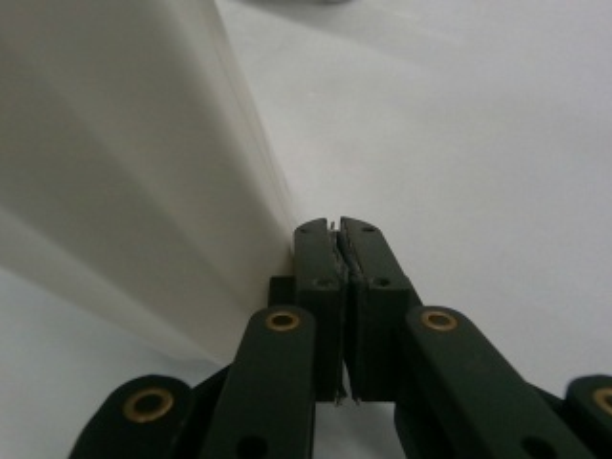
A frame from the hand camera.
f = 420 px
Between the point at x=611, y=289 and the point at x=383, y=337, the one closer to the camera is the point at x=383, y=337.
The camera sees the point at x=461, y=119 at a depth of 13.7 centimetres.
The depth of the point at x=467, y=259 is 11.4 centimetres.
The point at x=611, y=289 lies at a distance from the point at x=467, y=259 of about 3.4 centimetres.
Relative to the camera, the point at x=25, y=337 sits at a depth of 12.8 centimetres.
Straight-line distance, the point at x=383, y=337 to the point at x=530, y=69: 11.7 centimetres.
